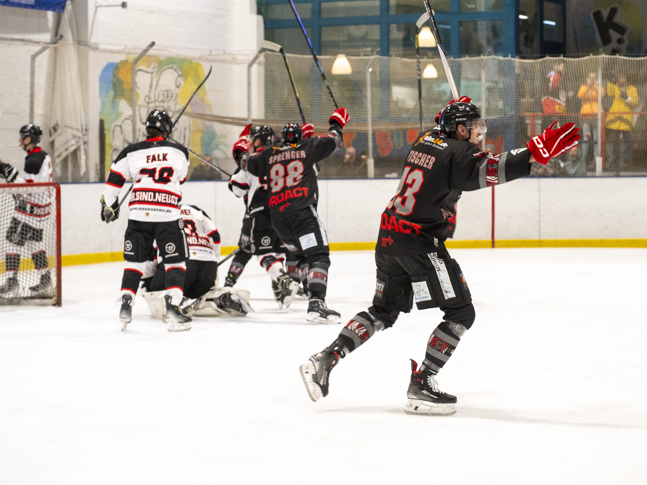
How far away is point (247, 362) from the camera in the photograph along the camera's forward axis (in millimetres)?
7924

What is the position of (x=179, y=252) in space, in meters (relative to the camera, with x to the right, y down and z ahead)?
(-0.93, 0.07, 9.93)

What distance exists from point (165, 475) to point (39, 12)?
1684cm

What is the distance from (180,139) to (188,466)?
48.8 ft

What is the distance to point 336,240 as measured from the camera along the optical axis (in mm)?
19937

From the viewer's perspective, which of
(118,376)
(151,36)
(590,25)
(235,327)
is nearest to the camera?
(118,376)

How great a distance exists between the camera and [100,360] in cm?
808

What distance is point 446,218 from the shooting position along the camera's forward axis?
6.34m

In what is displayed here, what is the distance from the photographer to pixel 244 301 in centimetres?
1091

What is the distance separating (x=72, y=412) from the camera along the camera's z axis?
6146 millimetres

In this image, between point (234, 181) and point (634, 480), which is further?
point (234, 181)

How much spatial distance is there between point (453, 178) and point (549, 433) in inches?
44.3

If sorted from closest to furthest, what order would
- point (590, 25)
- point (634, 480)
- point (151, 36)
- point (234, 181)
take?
point (634, 480) → point (234, 181) → point (151, 36) → point (590, 25)

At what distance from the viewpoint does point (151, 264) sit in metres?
10.6

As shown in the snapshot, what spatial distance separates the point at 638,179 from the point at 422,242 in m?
14.0

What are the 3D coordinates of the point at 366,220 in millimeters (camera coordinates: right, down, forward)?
(563, -290, 19997)

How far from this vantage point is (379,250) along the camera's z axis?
6.48 metres

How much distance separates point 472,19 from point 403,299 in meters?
21.4

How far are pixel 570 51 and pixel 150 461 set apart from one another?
27.4 m

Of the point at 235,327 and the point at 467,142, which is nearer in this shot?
the point at 467,142

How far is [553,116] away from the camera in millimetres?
19499

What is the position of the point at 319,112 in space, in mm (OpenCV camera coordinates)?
(-56, -1676, 19813)

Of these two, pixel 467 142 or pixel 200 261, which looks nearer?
pixel 467 142
